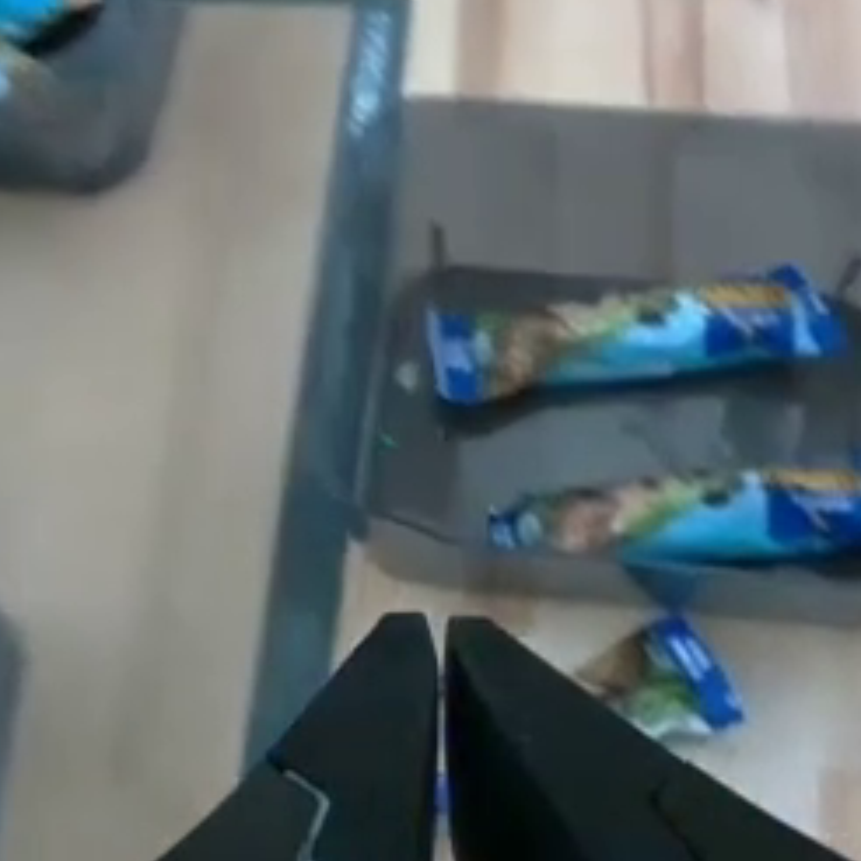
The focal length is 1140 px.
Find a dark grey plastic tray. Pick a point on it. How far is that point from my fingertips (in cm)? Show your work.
Where the fingertips would meet: at (436, 664), depth: about 11.0 cm
Dark grey plastic tray: at (568, 204), depth: about 38.5 cm
Ahead = object depth - fingertip depth = 38.5 - 11.0 = 27.5 cm
Right of the fingertips: about 7.0 cm
Down from the fingertips: about -10.8 cm
Distance = sqrt(ahead^2 + right^2 + down^2) = sqrt(27.5^2 + 7.0^2 + (-10.8)^2) = 30.4 cm
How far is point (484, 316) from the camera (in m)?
0.392
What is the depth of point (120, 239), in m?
0.435
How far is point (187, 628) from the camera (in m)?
0.374
